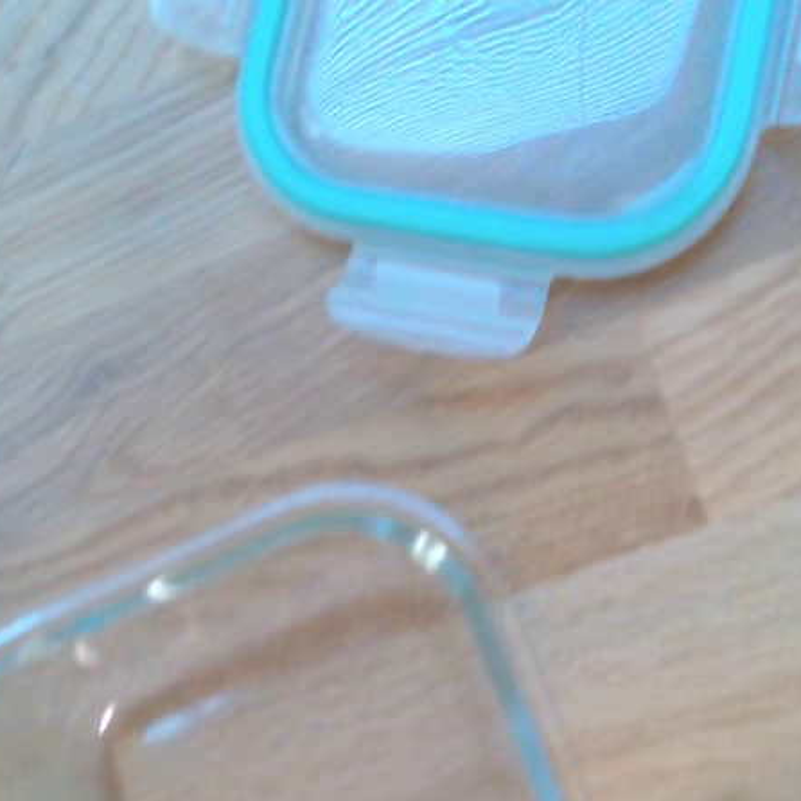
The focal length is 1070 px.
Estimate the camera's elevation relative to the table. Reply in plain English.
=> It's 25.5 cm up.
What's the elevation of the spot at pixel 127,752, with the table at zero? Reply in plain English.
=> Its height is 0.0 cm.
